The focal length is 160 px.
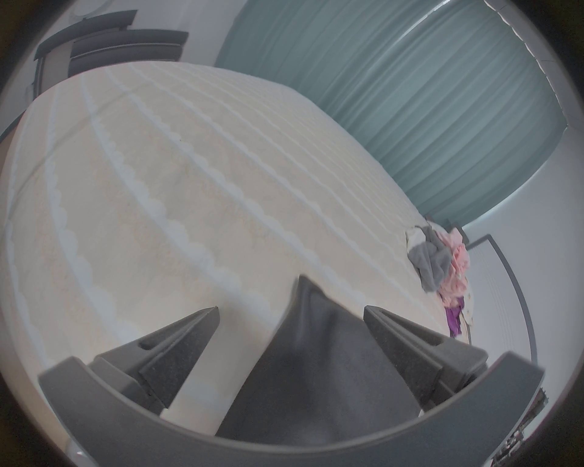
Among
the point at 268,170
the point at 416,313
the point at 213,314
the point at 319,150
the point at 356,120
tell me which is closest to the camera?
the point at 213,314

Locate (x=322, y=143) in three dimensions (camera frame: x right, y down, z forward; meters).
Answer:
(0.090, -0.265, 0.421)

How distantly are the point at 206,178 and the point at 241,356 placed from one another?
6.61 inches

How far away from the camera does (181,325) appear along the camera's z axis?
6.1cm

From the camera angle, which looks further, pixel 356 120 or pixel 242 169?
pixel 356 120

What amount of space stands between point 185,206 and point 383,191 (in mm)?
627

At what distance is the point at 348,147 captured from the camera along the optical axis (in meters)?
0.606

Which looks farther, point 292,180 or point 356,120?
point 356,120

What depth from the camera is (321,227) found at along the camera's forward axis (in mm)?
211

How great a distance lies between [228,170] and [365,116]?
1420 mm

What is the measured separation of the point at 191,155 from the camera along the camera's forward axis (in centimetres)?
15.4

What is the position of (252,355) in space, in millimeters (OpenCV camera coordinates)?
(-29, 89, 97)

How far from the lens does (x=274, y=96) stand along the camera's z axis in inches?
19.42

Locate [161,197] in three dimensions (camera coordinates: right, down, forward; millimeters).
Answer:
(-117, -33, 115)

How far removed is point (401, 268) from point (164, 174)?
43.0 centimetres

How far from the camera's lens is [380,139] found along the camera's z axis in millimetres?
1097

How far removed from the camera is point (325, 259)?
18.5 centimetres

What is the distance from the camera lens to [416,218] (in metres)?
0.730

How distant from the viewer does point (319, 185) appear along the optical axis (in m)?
0.266

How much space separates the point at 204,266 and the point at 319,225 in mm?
150

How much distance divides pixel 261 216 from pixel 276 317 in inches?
3.94

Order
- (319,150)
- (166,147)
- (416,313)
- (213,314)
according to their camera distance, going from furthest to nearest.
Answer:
(319,150) > (416,313) > (166,147) > (213,314)

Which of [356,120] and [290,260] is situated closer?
[290,260]
